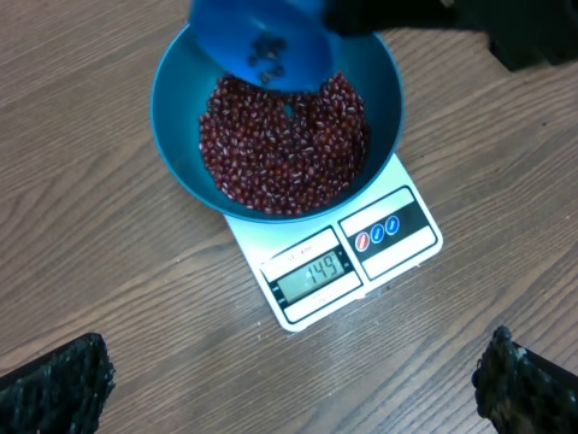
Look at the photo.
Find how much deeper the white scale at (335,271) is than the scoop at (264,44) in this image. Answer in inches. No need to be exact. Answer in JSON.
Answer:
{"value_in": 4}
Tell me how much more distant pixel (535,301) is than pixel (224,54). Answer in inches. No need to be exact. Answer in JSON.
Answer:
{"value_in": 3}
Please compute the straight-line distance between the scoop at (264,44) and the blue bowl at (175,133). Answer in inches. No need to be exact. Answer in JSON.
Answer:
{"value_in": 4}
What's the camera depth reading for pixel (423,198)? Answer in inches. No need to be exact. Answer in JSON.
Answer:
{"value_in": 14}
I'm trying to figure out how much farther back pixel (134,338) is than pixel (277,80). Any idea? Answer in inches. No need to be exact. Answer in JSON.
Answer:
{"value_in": 3}
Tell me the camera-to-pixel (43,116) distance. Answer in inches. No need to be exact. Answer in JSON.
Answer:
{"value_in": 15}
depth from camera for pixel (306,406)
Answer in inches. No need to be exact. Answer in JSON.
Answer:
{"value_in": 12}
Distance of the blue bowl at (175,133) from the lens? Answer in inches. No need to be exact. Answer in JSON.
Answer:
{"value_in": 11}
